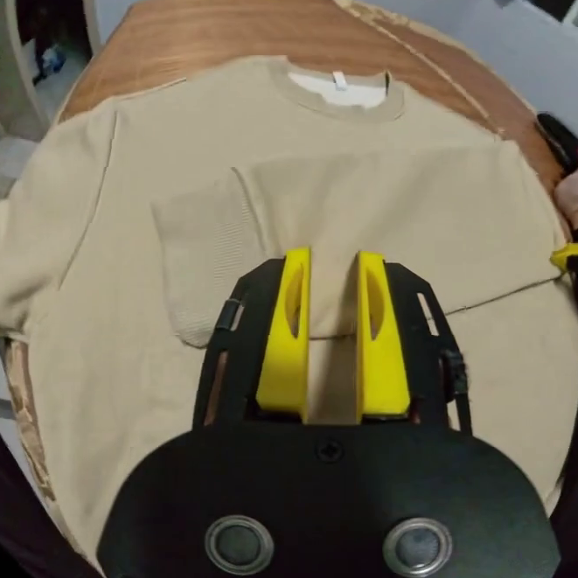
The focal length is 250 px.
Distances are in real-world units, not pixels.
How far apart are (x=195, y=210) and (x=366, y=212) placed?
0.13m

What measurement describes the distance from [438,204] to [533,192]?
9.16 inches

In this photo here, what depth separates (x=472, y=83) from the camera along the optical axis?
42.1cm

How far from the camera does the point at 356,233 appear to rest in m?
0.17

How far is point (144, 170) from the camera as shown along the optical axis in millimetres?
176

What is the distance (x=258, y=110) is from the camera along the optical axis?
0.22m

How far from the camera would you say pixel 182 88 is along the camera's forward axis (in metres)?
0.22

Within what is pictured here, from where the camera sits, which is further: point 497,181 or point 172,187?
point 497,181

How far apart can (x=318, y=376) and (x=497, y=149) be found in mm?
424

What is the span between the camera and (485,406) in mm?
153

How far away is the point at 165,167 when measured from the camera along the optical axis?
17.9 centimetres

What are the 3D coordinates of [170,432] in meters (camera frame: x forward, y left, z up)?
(0.131, 0.075, -0.088)

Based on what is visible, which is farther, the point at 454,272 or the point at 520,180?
the point at 520,180

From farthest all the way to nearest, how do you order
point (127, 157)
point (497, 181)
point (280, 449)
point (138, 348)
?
point (497, 181), point (127, 157), point (138, 348), point (280, 449)

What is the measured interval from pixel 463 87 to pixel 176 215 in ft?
2.38

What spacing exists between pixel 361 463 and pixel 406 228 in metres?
0.18

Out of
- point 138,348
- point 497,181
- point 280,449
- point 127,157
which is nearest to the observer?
point 280,449

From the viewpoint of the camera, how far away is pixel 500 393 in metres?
0.16

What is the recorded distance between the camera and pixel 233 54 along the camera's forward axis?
0.913 feet

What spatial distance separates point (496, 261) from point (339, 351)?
0.19m

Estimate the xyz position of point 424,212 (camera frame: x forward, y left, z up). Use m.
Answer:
(0.194, -0.122, 0.069)

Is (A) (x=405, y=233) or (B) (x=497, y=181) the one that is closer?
(A) (x=405, y=233)

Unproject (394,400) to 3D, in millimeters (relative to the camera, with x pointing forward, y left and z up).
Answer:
(63, -29, -33)
